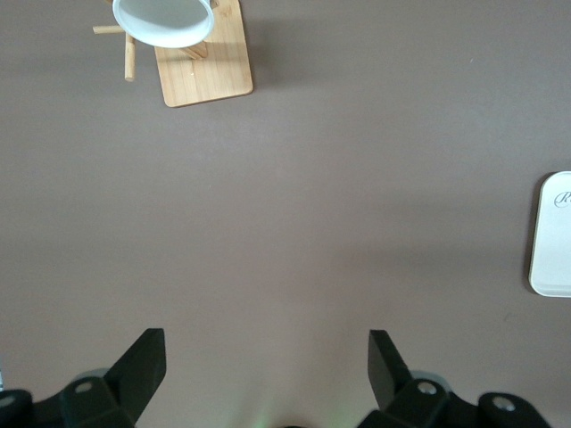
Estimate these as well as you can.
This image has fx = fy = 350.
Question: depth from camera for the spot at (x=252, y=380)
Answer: 70.3 cm

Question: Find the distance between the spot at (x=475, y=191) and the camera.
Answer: 60.3 cm

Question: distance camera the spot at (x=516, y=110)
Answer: 57.6 cm

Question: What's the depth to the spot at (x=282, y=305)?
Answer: 67.0 cm

